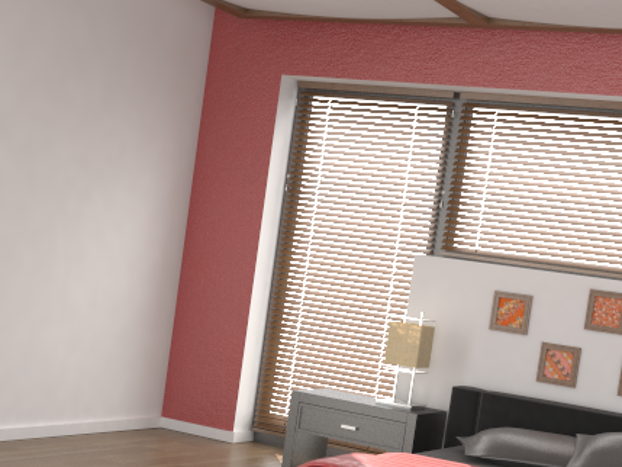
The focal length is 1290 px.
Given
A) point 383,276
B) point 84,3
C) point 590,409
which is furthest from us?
point 383,276

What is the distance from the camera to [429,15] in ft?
21.4

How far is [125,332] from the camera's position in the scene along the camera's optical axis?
712cm

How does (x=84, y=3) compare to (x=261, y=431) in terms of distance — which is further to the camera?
(x=261, y=431)

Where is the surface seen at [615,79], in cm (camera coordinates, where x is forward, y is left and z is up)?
(645, -150, 76)

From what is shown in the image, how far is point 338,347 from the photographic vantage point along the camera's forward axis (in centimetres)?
722

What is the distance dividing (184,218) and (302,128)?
86 cm

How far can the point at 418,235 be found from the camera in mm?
7074

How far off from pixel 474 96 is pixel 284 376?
1.90m

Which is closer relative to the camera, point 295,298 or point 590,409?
point 590,409

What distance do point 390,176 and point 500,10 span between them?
1.36 meters

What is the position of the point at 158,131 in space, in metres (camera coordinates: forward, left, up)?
(7.20, 0.84, 0.56)

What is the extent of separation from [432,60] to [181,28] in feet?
4.71

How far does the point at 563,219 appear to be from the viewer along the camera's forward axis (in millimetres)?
6701

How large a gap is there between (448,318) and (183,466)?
5.12ft

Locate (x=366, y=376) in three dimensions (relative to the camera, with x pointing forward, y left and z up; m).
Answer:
(7.13, -0.31, -0.80)

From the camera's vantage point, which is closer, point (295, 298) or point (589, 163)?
point (589, 163)

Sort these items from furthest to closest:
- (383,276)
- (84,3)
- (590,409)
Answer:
(383,276)
(84,3)
(590,409)

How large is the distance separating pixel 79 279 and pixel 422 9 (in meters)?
2.22

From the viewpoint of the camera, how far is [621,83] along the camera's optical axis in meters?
6.44

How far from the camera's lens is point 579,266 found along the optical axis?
662cm

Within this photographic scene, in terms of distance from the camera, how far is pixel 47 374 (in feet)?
21.5

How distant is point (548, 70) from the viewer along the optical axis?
6615mm
